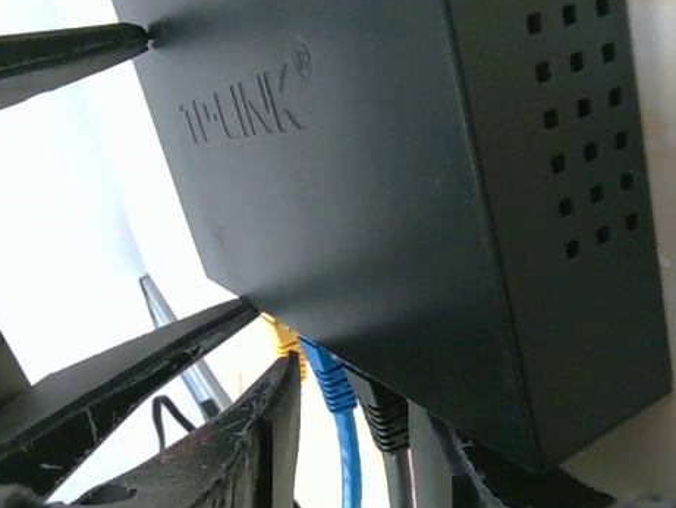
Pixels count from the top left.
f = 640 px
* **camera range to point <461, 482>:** 3.1 inches.
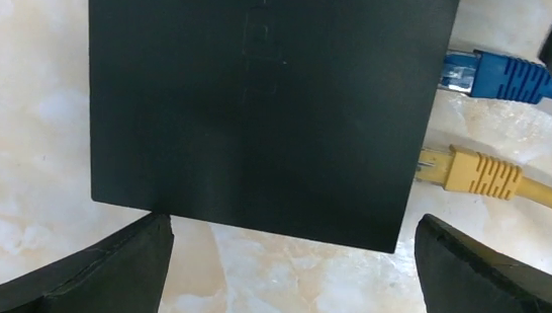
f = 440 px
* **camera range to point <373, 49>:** 4.6 inches.
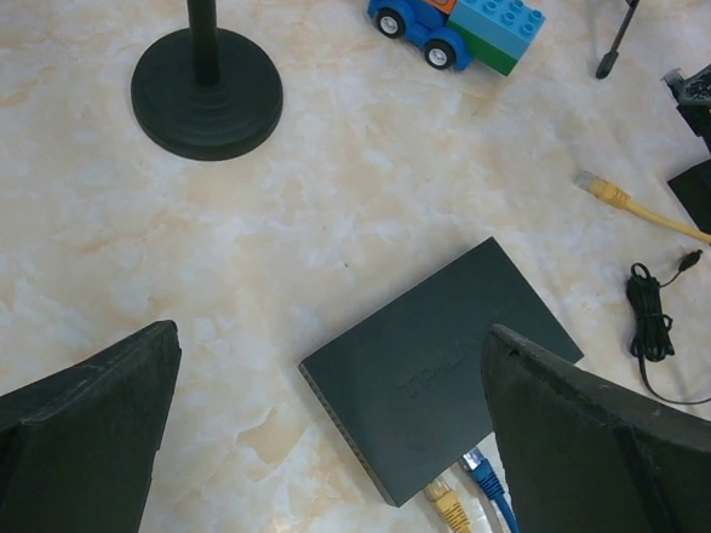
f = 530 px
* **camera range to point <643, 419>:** 3.3 inches.
